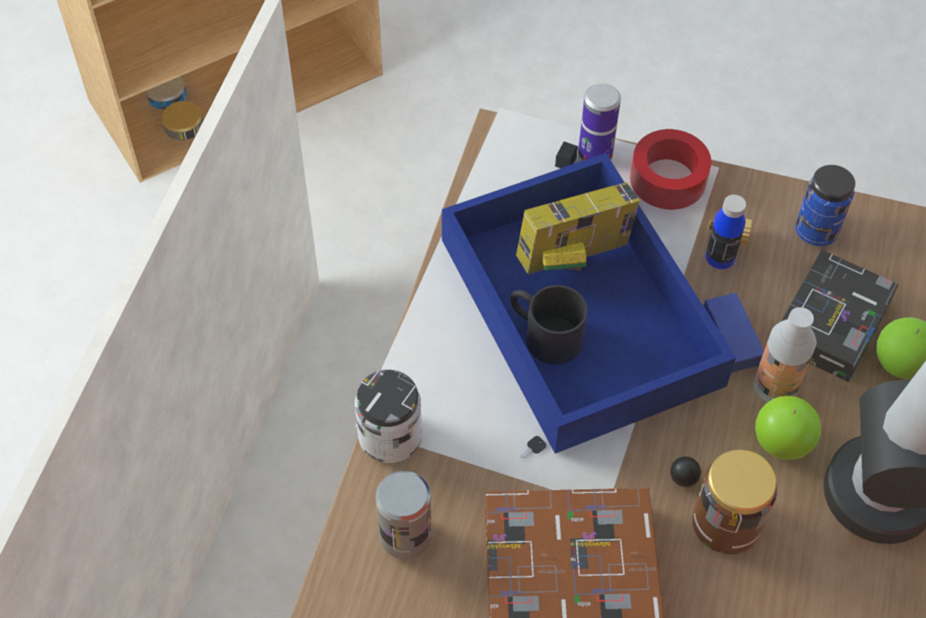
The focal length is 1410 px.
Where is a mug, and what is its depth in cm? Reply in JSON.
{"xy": [553, 323], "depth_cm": 197.2}
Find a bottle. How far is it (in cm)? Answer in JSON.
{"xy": [726, 233], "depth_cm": 196.3}
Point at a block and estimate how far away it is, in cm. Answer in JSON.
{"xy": [566, 155], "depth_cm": 211.1}
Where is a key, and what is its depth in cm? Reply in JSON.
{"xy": [534, 446], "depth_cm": 186.9}
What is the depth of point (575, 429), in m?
1.832
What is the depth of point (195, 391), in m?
2.189
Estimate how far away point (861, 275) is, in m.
1.976
